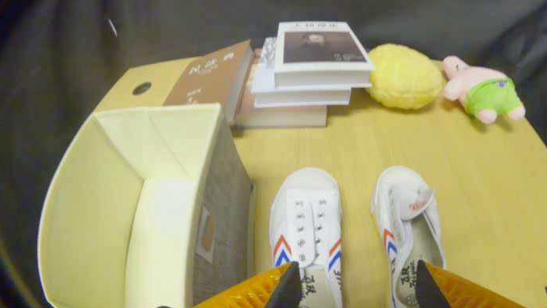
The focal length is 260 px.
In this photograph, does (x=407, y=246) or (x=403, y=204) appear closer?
(x=407, y=246)

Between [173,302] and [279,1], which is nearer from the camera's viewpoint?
[173,302]

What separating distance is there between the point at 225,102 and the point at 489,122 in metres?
0.479

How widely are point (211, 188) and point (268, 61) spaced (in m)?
0.356

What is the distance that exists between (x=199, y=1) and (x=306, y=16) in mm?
365

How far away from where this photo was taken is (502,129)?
40.5 cm

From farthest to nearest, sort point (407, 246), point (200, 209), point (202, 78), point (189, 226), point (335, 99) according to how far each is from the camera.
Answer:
1. point (202, 78)
2. point (335, 99)
3. point (407, 246)
4. point (200, 209)
5. point (189, 226)

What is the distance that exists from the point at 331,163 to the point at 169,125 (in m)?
0.243

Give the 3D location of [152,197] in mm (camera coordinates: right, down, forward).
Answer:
(-192, 67, 362)

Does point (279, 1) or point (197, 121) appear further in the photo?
point (279, 1)

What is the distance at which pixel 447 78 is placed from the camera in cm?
53.4

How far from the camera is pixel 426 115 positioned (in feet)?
1.473

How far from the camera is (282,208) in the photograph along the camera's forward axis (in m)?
0.286

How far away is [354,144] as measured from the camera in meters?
0.410

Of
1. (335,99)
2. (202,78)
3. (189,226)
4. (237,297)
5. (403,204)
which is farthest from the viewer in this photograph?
(202,78)

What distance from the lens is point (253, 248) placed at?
0.308 m

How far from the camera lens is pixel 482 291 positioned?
7.0 cm

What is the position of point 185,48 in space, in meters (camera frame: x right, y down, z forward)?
(-0.348, -0.416, 0.821)

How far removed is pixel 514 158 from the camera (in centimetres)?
34.6

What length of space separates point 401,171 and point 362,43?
60.9 cm

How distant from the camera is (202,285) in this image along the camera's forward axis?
156 mm

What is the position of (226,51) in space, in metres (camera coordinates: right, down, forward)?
(-0.126, -0.258, 0.544)

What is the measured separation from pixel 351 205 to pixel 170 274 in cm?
27.0
